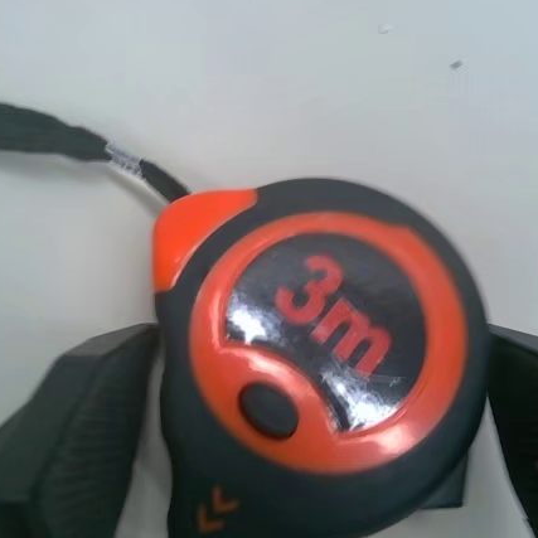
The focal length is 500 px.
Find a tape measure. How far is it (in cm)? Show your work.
Location: (325, 330)
Endpoints: (163, 377), (487, 358)
Size in pixels = √((487 − 163)² + (377 − 358)²) = 325 px
True size ≈ 5.6 cm
Distance from the camera = focal length × true size ÷ size in pixels = 500 × 5.6 ÷ 325 = 8.6 cm
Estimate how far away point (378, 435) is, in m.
0.078
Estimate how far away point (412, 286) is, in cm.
8.6
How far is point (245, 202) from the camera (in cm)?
9.1
